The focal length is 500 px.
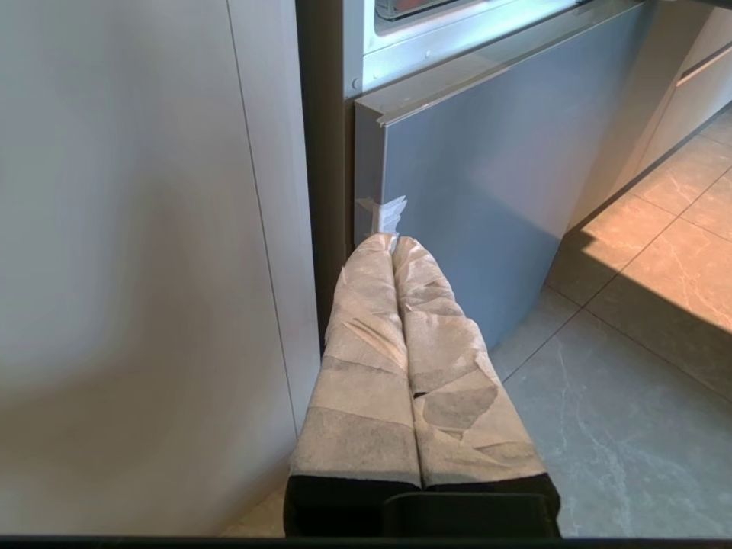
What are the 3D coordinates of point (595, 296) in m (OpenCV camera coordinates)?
(0.618, 0.058, 1.392)

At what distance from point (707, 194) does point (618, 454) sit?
1084 mm

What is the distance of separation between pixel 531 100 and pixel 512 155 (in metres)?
0.079

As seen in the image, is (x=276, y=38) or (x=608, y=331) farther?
(x=608, y=331)

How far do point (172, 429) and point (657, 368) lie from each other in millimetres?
1122

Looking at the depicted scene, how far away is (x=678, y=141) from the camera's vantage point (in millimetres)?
1793

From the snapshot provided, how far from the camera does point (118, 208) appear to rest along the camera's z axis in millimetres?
424

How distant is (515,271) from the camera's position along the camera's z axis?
1.022 metres

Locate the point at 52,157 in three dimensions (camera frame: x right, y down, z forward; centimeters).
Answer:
(-23.3, -8.7, 36.3)

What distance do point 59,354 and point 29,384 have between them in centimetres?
3.9

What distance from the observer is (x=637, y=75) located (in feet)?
3.680

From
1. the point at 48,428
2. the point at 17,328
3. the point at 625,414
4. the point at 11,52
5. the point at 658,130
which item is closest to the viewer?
the point at 11,52

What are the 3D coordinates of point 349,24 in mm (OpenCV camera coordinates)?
(-17, -233, 470)

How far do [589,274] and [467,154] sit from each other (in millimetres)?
973

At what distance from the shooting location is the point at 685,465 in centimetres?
107.5

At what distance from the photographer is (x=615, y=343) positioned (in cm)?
128.9

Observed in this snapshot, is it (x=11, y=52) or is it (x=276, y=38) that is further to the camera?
(x=276, y=38)

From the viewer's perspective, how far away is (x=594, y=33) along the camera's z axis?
2.292ft

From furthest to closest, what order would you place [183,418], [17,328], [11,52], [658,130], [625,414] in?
[658,130] → [625,414] → [183,418] → [17,328] → [11,52]

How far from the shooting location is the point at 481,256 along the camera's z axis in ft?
2.773

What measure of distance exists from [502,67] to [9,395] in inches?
24.22

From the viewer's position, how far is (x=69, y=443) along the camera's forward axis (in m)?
0.540

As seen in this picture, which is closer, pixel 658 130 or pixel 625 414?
pixel 625 414
